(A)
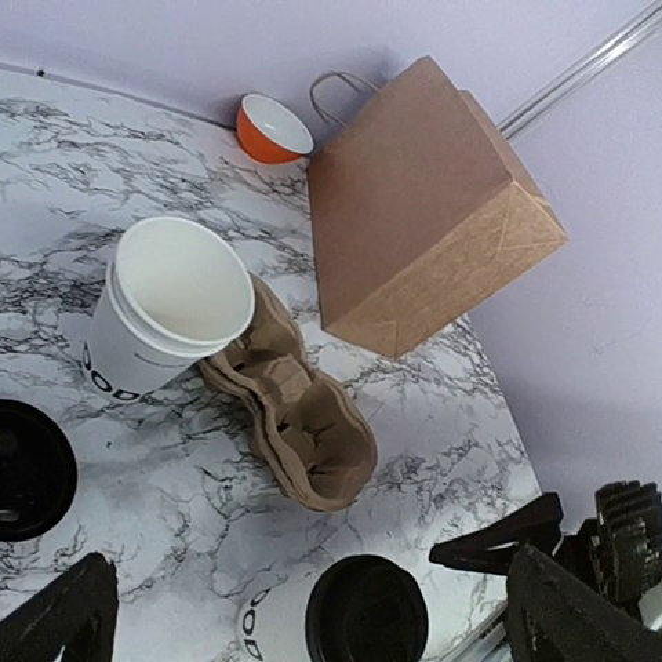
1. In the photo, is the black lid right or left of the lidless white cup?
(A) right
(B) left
(B) left
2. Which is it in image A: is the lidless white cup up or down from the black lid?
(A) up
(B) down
(A) up
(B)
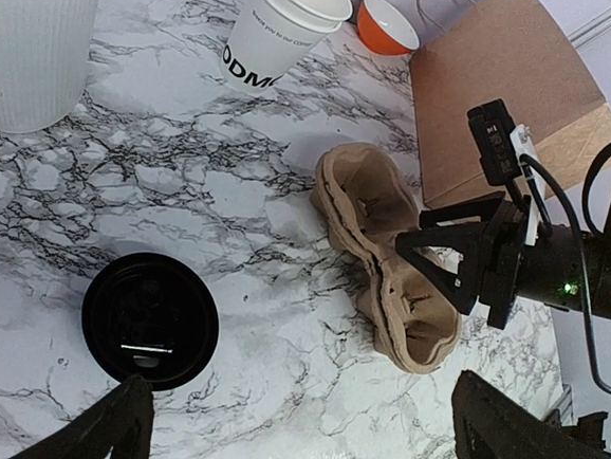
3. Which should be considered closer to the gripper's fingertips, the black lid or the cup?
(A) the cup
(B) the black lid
(B) the black lid
